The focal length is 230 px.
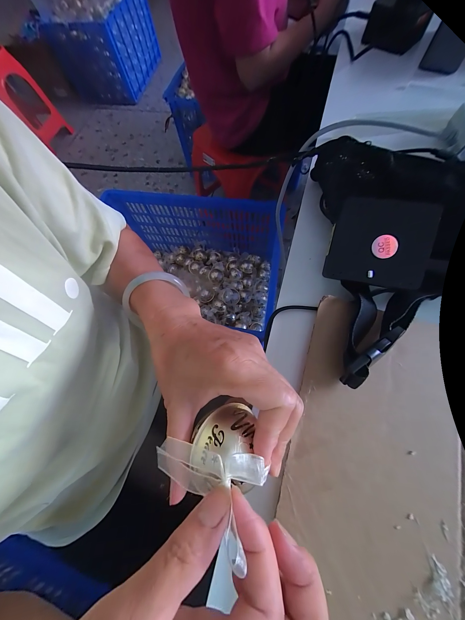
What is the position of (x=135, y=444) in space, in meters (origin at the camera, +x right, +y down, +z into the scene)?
(-0.137, 0.190, 0.318)

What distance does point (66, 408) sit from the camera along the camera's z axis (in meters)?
0.21

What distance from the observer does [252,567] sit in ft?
0.34

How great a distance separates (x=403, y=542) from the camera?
0.16 meters

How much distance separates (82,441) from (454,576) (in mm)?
334

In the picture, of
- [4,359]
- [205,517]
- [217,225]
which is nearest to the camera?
[205,517]

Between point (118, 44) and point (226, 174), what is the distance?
69.47 inches

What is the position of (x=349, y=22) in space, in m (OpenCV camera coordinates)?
(0.246, -0.606, 0.476)

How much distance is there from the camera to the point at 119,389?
0.967 feet

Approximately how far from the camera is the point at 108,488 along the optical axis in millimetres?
303

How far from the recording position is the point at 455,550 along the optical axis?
0.16 metres

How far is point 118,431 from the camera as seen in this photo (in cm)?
29.4

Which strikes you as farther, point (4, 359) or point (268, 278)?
point (268, 278)

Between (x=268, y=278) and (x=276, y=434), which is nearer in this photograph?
(x=276, y=434)

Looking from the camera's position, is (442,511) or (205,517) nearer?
(205,517)

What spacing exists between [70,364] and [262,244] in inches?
35.03

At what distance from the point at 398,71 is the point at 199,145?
77.2cm

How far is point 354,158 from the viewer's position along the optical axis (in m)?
0.25

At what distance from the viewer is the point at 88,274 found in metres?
0.25

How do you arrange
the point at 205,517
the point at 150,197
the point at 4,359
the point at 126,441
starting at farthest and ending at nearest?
the point at 150,197, the point at 126,441, the point at 4,359, the point at 205,517

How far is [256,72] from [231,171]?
35.1 cm

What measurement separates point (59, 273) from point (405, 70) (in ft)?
2.15

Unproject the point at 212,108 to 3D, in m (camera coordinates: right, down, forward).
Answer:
(-0.068, -0.685, 0.769)
